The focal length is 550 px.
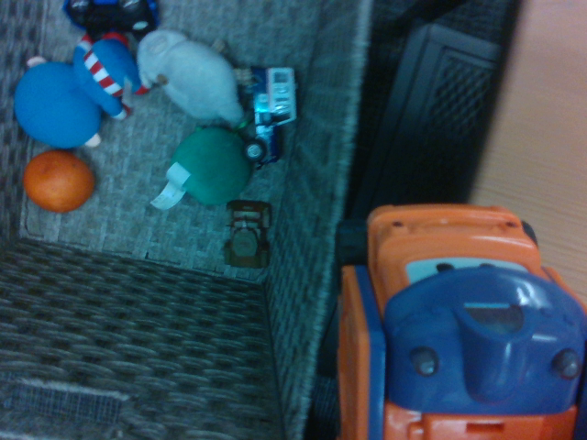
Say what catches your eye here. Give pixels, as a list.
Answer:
- basket (303, 275)
- toy car (455, 330)

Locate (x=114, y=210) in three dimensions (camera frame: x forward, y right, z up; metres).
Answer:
(0.643, -0.208, 0.005)

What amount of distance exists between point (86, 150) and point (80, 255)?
11.7 centimetres

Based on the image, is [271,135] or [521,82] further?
[271,135]

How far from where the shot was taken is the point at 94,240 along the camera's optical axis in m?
0.648

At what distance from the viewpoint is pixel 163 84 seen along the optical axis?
572mm

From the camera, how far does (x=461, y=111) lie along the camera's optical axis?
0.674m

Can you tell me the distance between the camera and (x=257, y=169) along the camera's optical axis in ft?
2.060

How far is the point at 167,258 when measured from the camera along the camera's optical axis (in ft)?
2.153

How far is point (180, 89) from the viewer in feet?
1.852

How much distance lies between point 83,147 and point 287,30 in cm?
26.0

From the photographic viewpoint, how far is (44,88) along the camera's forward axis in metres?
0.560

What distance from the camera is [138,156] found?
62.8 cm

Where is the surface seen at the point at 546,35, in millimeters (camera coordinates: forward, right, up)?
(295, 132, 94)

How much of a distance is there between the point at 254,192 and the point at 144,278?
15.5 cm

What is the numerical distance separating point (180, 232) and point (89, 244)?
10.7 cm
